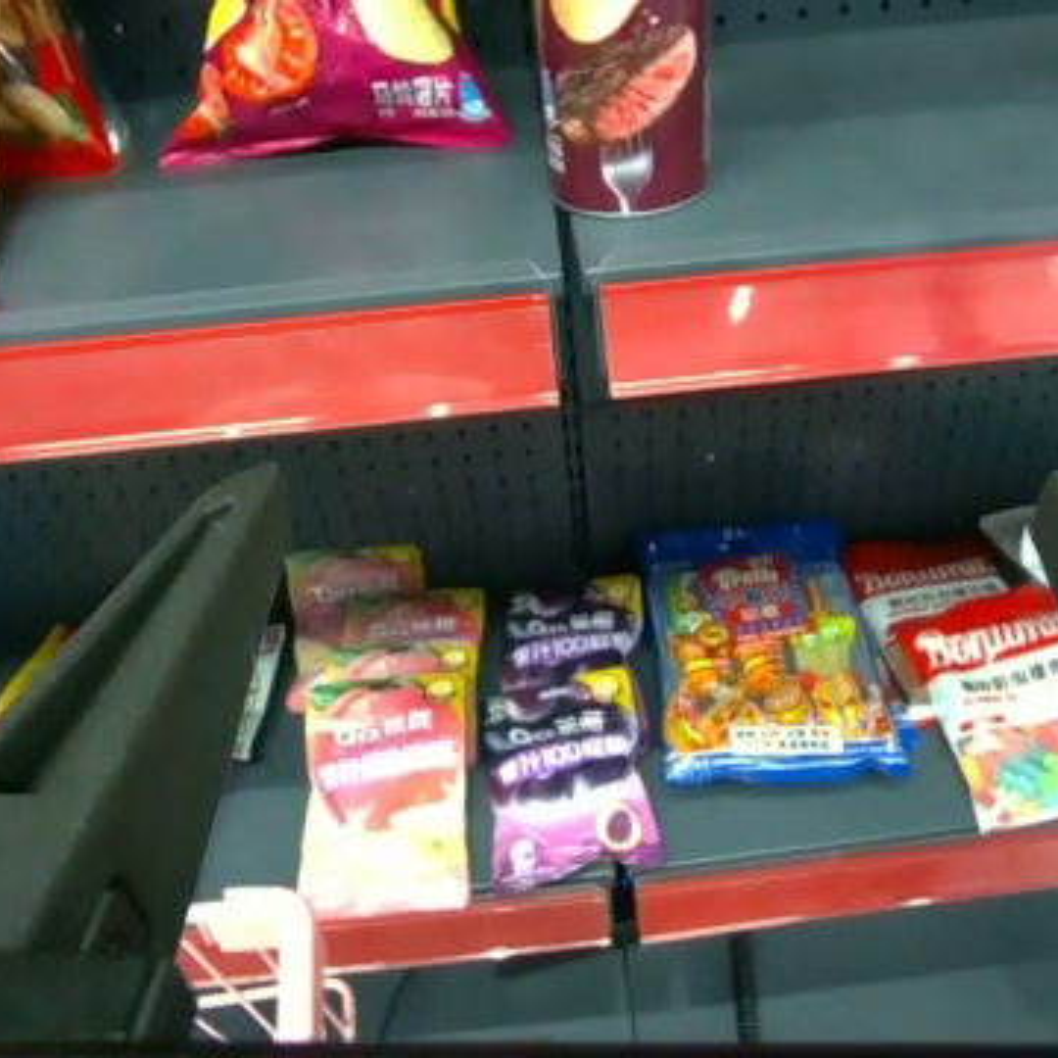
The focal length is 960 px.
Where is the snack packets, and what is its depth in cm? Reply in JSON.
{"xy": [759, 662], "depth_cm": 68.8}
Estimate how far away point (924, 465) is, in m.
0.791
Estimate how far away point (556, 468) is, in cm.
74.8
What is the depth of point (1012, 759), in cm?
63.7
